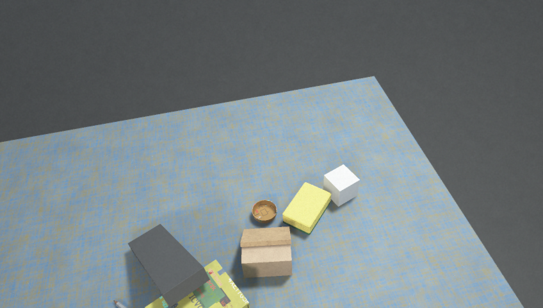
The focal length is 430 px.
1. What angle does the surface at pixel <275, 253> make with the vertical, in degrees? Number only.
90
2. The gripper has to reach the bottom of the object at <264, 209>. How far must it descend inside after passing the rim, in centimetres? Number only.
1.5
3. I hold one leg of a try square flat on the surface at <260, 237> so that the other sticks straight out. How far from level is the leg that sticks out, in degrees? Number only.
49
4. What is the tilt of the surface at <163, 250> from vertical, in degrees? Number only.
61
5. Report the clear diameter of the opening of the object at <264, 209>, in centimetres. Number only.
5.2
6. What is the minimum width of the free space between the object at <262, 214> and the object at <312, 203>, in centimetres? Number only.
1.7
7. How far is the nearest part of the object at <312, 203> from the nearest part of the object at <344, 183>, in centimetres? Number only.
0.6
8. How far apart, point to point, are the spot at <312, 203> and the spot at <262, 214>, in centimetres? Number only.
11.1
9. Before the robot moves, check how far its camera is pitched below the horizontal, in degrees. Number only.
47
